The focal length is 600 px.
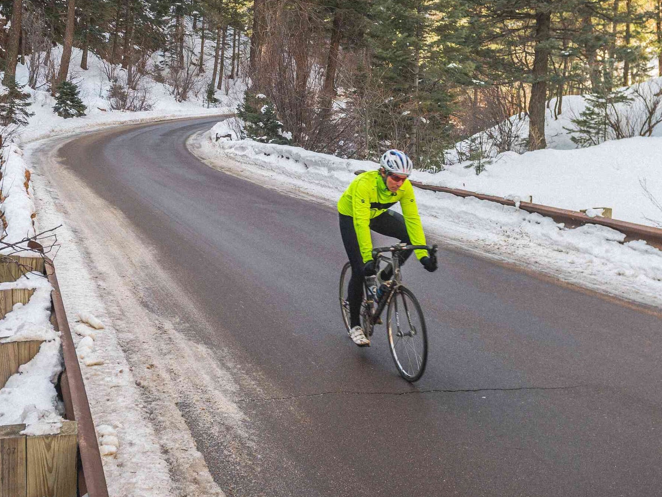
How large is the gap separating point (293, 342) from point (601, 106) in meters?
12.9

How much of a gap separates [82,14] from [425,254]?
46993 millimetres

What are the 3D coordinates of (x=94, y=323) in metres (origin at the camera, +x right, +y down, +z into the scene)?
(-2.09, 0.66, 5.40)

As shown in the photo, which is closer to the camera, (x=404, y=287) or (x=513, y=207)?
(x=404, y=287)

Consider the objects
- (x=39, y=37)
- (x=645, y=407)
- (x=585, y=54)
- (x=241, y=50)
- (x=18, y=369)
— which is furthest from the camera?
(x=241, y=50)

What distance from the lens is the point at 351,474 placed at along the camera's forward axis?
354 cm

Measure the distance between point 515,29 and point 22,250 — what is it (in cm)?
1491

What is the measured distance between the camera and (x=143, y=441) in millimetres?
3731

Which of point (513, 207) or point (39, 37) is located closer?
point (513, 207)

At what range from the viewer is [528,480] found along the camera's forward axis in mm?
3477

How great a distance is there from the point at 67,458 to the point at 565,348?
13.8ft

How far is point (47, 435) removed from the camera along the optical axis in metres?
2.43

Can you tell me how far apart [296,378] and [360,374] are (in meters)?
0.53

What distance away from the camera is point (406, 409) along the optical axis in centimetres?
431

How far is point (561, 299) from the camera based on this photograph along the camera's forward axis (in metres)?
6.55

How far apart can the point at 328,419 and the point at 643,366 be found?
107 inches

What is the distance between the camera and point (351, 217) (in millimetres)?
5543

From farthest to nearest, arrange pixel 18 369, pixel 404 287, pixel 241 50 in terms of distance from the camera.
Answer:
pixel 241 50
pixel 404 287
pixel 18 369

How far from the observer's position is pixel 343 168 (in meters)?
14.8

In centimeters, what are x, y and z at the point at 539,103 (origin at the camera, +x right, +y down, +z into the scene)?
(597, -414, 1694)

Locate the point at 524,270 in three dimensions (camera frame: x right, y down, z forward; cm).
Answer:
(249, 28, 768)

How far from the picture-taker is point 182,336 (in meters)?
5.40
